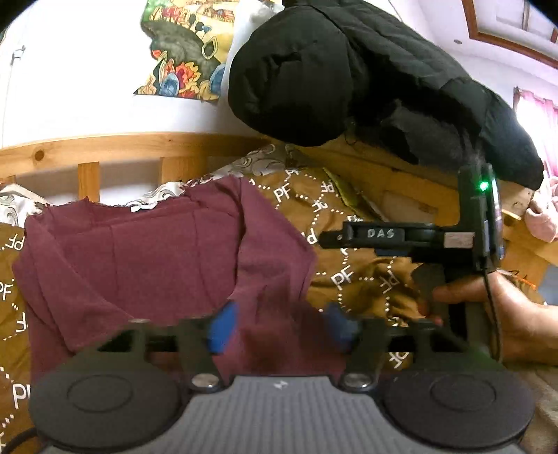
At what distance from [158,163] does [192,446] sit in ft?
1.850

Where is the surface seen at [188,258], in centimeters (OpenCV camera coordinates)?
(-12.4, 2.1, 32.7)

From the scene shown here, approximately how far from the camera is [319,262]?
0.384m

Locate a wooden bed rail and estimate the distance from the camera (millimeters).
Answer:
[140,146], 436 millimeters

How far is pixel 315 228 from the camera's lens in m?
0.429

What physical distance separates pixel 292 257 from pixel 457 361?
12.15 inches

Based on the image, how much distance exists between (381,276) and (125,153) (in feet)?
1.663

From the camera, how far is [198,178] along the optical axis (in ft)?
1.858

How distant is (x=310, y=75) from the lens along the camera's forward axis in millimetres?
355

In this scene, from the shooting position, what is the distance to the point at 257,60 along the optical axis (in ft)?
1.138

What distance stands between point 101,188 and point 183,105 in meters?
0.274

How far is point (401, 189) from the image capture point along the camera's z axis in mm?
541

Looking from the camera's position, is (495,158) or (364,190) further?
(364,190)

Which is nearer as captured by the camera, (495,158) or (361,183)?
(495,158)

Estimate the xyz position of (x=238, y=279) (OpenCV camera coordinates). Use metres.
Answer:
(-0.057, 0.048, 0.334)

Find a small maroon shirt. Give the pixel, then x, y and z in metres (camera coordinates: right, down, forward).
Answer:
[140,258], at (-0.179, 0.021, 0.291)

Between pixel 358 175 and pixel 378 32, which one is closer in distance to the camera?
pixel 378 32

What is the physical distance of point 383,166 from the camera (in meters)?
0.552

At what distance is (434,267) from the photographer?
19.8cm

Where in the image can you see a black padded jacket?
(349, 80)
